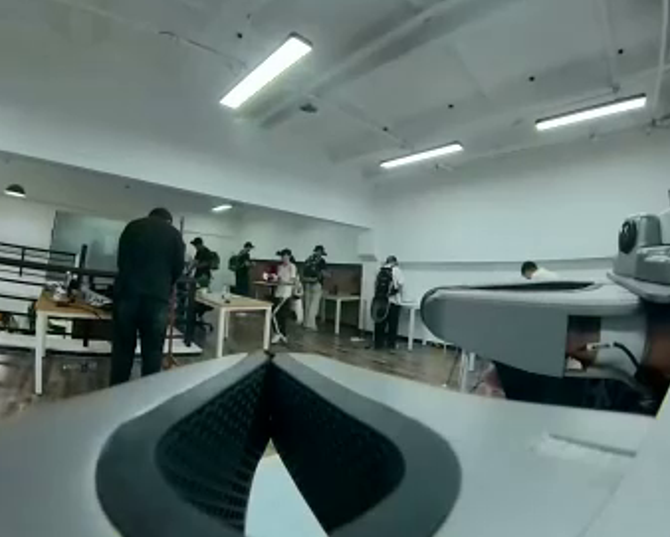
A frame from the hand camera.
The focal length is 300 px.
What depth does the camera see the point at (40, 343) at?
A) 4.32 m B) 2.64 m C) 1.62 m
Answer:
C
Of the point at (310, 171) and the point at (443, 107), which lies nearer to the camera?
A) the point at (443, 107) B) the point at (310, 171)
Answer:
A
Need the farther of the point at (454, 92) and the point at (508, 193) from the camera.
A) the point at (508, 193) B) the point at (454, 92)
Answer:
A
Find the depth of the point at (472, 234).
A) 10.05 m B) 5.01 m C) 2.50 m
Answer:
B
